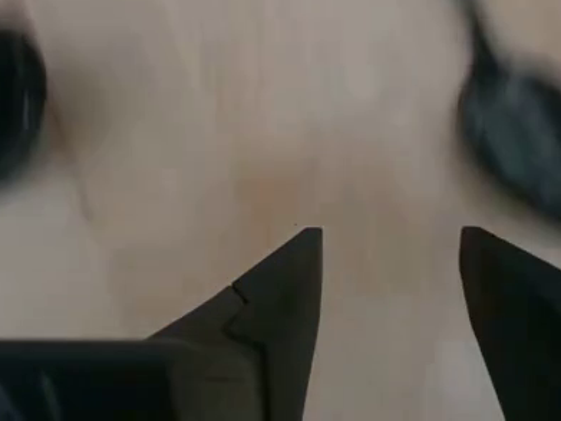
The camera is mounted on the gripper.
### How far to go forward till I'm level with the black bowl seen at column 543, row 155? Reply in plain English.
Measured along the approach axis, the fingertips are short of the black bowl seen at column 543, row 155 by 1.0in.

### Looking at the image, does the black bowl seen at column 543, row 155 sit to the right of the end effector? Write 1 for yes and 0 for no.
1

